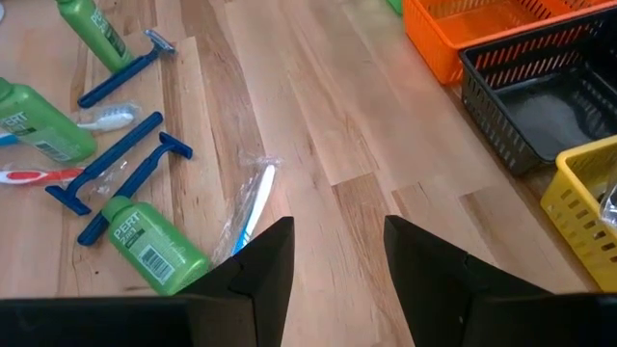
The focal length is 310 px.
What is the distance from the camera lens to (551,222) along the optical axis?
227mm

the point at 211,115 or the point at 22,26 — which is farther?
the point at 22,26

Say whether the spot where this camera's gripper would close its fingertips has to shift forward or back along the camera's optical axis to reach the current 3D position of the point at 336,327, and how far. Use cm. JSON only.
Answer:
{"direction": "forward", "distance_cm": 9.9}

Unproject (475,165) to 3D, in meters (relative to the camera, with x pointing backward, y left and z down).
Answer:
(-0.257, -0.133, -0.006)

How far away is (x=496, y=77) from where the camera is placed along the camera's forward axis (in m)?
0.28

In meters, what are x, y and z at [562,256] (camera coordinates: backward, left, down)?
(-0.215, -0.173, 0.059)

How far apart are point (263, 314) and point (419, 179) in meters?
0.21

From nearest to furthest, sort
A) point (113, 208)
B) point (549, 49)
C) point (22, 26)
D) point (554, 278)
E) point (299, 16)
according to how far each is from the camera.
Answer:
1. point (554, 278)
2. point (113, 208)
3. point (549, 49)
4. point (299, 16)
5. point (22, 26)

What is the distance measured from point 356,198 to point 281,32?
9.04 inches

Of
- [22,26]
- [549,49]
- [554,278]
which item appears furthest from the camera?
[22,26]

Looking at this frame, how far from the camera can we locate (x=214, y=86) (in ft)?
1.09

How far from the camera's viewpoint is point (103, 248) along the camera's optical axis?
251mm

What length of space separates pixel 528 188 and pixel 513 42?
119mm

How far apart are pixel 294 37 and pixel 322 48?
0.130 feet

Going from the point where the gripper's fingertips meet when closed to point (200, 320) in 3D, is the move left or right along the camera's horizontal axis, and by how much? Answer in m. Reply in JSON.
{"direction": "left", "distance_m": 0.024}

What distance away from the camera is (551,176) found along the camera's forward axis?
0.24 meters

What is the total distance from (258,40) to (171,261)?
0.862ft

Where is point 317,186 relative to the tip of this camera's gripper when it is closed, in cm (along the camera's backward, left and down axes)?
(-15.2, 0.8, -0.7)

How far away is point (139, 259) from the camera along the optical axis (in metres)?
0.22

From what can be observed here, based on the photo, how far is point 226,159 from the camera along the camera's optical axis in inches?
11.15

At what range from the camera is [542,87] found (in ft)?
0.94

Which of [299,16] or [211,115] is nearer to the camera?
[211,115]

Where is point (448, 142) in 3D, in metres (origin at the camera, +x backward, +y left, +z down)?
(-0.270, -0.116, -0.027)

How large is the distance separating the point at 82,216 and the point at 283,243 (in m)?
0.27

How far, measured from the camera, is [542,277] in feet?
0.69

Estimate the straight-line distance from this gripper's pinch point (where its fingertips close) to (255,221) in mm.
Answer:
147

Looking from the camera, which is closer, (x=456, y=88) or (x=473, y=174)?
(x=473, y=174)
